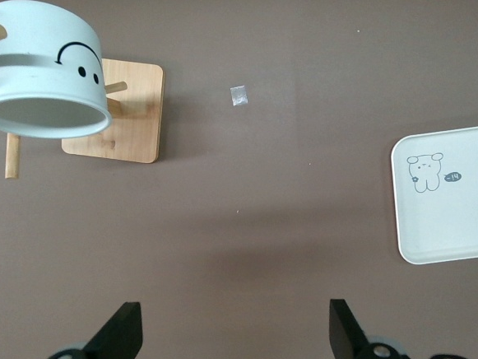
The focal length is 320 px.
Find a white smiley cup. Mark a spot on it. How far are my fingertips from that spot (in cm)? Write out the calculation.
Where the fingertips would meet: at (237, 307), depth ≈ 16.4 cm
White smiley cup: at (47, 72), depth ≈ 24.3 cm
Forward = object depth - fingertip depth = 24.3 - 16.4 = 7.9 cm
Right of the fingertips ≈ -15.2 cm
Down from the fingertips ≈ -15.1 cm
Straight-line distance = sqrt(forward^2 + right^2 + down^2) = sqrt(7.9^2 + (-15.2)^2 + (-15.1)^2) = 22.8 cm
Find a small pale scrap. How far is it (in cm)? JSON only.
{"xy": [239, 97], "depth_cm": 52.6}
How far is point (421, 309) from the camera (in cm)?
56.0
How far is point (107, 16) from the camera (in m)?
0.515
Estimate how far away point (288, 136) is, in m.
0.531
